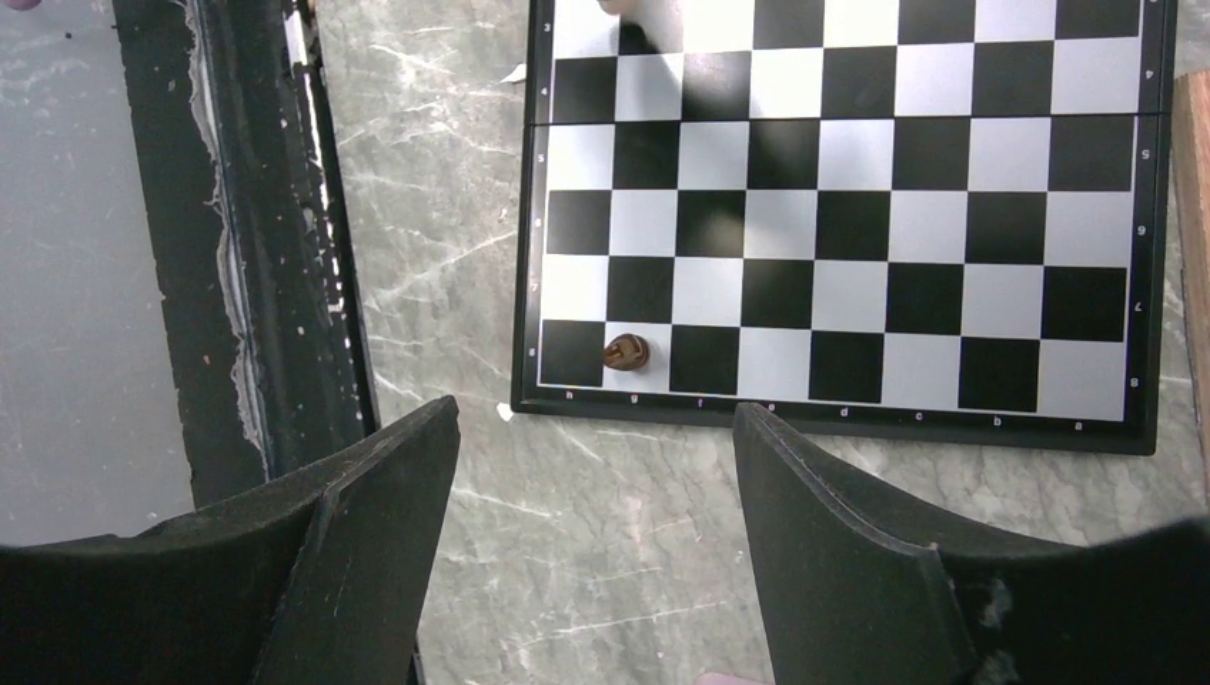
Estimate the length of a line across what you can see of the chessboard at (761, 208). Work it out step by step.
Physical size ≈ 27.9 cm
Edges: (522, 197), (1163, 227)
Apparent size = √((1163 - 522)² + (227 - 197)²) = 642 px
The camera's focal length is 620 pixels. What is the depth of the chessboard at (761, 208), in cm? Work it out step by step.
Distance from the camera = focal length · physical size / apparent size = 620 · 27.9 / 642 = 26.9 cm
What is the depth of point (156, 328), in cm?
36.1
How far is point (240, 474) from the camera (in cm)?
34.8
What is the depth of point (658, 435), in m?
0.308
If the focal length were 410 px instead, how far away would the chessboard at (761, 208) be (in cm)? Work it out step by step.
Distance from the camera = focal length · physical size / apparent size = 410 · 27.9 / 642 = 17.8 cm
